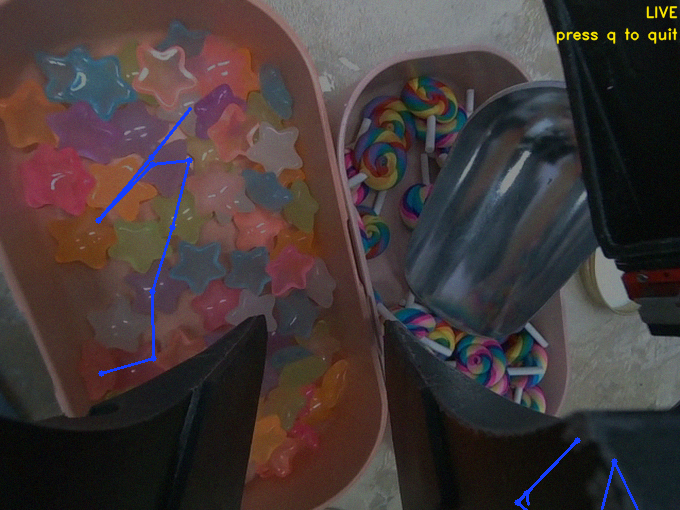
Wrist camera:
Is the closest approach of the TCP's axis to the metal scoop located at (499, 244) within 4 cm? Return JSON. {"value": false}
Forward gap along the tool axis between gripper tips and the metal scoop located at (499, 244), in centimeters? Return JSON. {"value_cm": 2.1}
